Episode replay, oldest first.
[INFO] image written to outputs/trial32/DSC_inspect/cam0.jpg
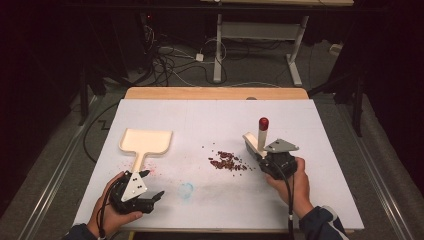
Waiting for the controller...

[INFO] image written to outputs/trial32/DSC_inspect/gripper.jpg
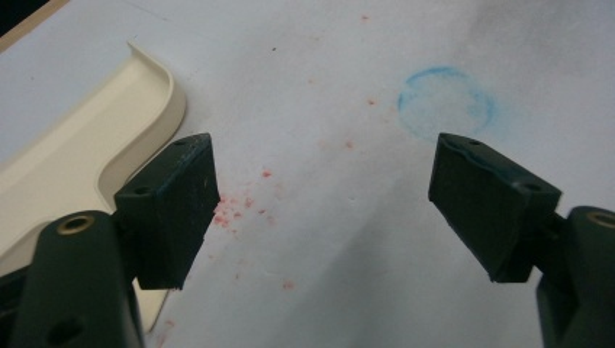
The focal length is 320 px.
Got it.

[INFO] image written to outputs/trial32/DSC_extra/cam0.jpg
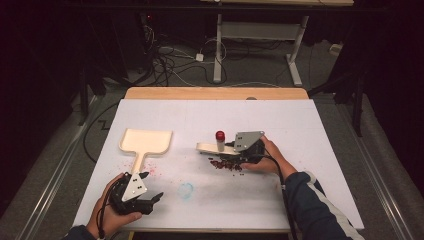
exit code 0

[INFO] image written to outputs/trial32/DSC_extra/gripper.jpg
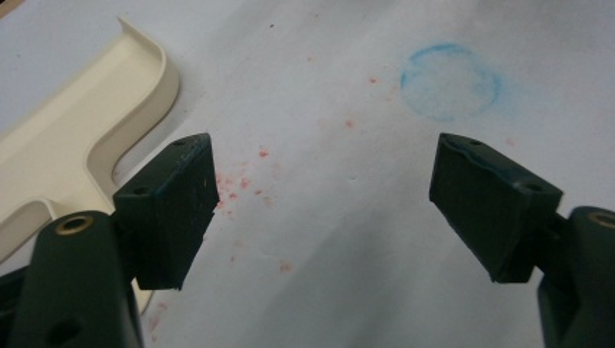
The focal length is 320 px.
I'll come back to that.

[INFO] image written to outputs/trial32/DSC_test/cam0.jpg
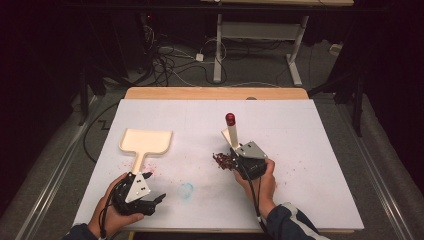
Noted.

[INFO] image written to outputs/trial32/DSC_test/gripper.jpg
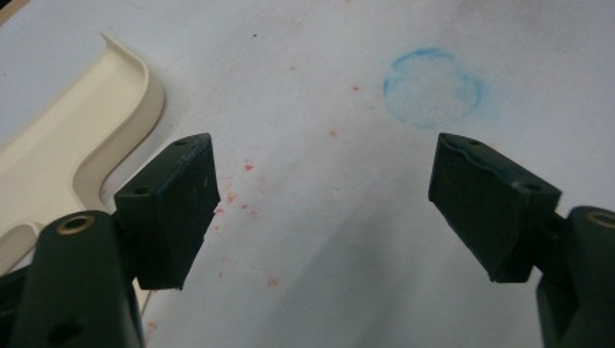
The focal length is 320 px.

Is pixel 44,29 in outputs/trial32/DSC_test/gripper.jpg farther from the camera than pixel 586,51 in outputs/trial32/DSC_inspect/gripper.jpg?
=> Yes.
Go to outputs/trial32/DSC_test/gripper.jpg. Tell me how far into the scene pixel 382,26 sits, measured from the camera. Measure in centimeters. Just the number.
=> 18.0
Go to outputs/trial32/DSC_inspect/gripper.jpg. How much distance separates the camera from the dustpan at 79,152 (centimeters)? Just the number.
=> 21.1
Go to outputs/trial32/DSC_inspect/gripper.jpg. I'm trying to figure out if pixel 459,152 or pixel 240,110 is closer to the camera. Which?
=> pixel 459,152
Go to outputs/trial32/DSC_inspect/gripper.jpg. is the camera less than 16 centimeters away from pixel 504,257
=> Yes.
